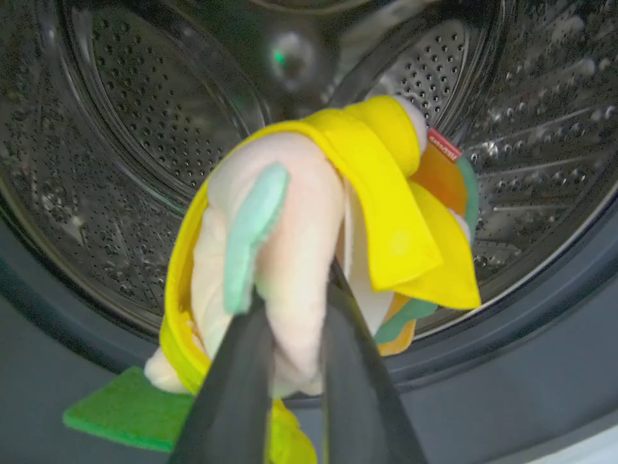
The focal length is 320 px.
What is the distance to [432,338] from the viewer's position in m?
0.231

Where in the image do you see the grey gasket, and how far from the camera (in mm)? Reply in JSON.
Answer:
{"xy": [572, 335], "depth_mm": 174}

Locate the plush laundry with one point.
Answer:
(308,212)

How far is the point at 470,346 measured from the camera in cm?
21.3

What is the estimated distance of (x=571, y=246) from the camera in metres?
0.195

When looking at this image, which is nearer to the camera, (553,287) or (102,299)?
(102,299)

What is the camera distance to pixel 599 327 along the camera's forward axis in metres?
0.164

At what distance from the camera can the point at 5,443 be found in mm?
96

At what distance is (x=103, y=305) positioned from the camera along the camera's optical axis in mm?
164

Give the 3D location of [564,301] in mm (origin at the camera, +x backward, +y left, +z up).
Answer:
(-187, -152, -42)

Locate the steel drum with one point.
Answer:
[89, 162]

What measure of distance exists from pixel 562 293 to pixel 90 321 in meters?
0.263

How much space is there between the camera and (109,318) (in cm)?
16.5

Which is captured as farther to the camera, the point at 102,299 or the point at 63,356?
the point at 102,299

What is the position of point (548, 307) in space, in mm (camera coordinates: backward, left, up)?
(-192, -146, -46)

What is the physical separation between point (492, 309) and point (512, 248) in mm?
47

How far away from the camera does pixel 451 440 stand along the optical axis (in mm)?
177

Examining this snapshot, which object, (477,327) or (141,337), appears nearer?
(141,337)

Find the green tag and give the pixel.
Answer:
[121, 406]
